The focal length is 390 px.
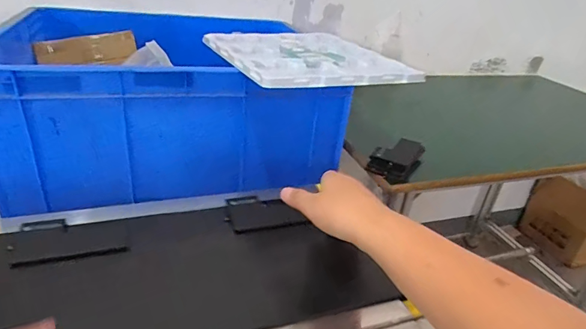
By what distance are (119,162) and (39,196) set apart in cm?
12.5

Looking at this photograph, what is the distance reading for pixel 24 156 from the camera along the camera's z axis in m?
0.562

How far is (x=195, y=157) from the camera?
65.0cm

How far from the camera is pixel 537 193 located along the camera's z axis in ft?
6.093

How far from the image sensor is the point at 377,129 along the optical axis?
5.332 feet

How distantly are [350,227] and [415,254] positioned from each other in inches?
2.56

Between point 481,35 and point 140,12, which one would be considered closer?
point 140,12

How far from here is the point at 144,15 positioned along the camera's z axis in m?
0.979

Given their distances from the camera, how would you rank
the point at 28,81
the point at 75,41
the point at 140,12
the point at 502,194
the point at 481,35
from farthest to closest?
the point at 502,194 > the point at 481,35 > the point at 140,12 > the point at 75,41 > the point at 28,81

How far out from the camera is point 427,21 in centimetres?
121.8

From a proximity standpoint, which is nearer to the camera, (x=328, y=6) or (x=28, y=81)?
(x=28, y=81)

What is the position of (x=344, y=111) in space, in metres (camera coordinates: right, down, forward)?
(0.092, -0.093, 0.696)

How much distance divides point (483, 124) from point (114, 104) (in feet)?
4.633

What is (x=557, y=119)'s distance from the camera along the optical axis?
1440 millimetres

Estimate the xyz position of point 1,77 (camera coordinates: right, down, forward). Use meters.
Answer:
(-0.371, -0.111, 0.502)

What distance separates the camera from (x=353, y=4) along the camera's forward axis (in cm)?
107.5

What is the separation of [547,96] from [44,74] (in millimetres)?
1540

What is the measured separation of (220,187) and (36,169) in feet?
0.891

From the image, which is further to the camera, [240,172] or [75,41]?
[75,41]

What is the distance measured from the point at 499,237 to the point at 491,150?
36.9 cm

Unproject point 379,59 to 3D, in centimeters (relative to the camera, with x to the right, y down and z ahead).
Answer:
(15.4, -18.7, 69.8)

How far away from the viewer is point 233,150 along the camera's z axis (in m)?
0.661

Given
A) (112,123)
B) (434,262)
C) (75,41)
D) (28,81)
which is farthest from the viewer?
(75,41)
